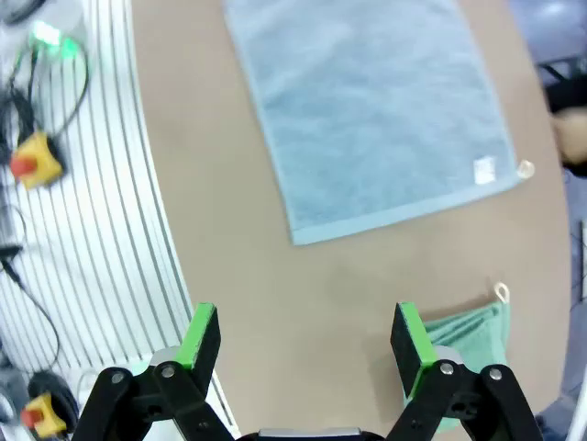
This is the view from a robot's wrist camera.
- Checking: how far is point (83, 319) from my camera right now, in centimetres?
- 51.0 cm
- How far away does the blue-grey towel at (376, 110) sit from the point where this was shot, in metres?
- 0.387 m
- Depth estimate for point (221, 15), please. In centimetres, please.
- 36.5 cm
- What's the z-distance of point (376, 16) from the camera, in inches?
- 15.0 in
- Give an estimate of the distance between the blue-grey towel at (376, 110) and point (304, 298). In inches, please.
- 9.7 in
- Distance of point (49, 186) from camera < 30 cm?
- no
